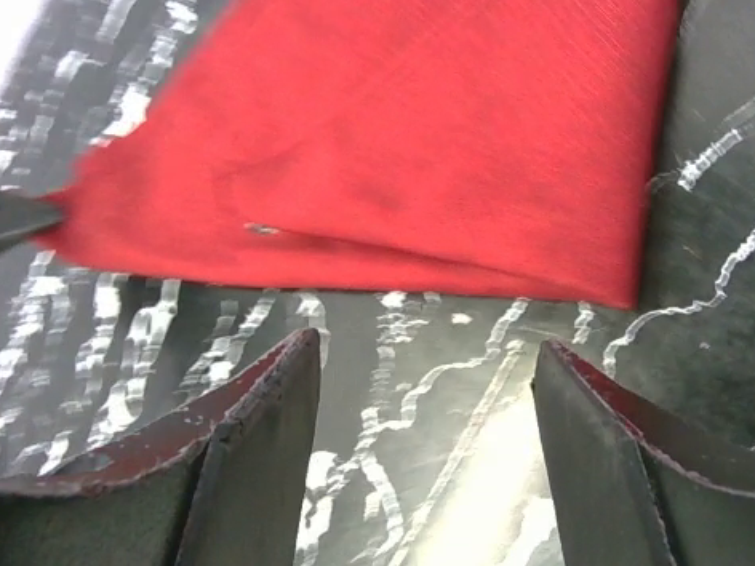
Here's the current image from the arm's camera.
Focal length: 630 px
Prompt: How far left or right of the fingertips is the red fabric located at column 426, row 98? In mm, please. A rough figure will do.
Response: 2 millimeters to the right

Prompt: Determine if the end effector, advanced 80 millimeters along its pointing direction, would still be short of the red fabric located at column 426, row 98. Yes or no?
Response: yes

